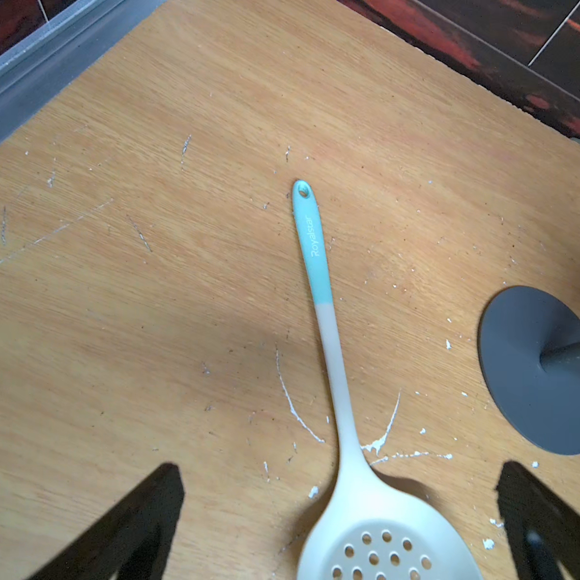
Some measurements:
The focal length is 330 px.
1. Would you say the handle at <307, 214> is less than 40 cm from the gripper's fingertips?
yes
